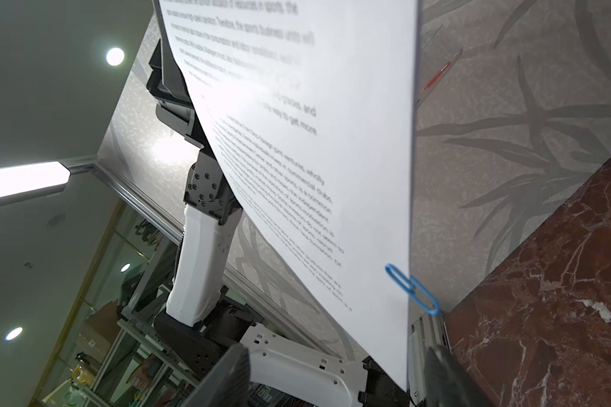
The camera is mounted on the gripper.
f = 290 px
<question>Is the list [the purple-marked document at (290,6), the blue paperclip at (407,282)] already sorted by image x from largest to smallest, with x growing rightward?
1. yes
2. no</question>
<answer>2.</answer>
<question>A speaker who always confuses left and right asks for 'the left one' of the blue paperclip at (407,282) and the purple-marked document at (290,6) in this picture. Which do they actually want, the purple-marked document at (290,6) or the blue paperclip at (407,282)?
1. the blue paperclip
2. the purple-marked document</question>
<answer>1.</answer>
